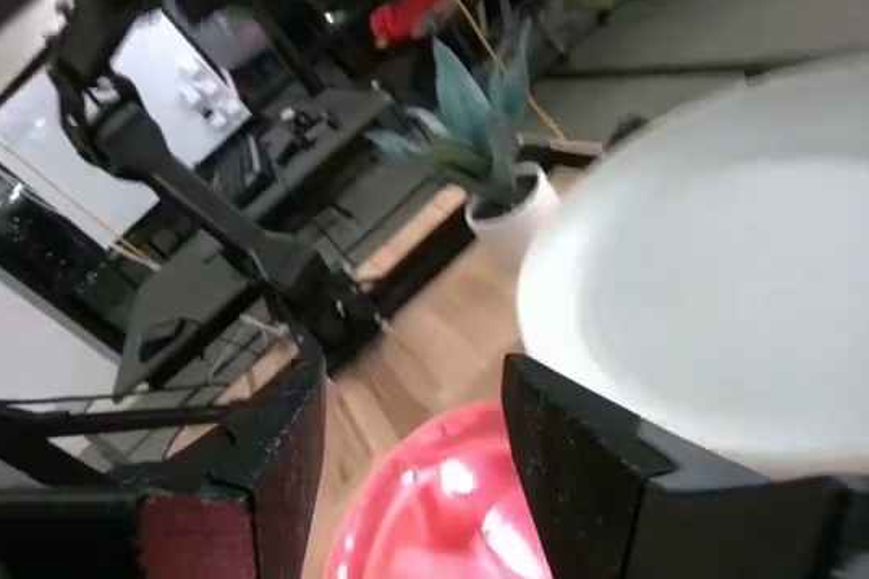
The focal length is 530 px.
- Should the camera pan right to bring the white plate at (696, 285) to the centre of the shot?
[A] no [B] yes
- [B] yes
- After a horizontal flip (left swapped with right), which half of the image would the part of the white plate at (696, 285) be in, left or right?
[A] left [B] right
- [A] left
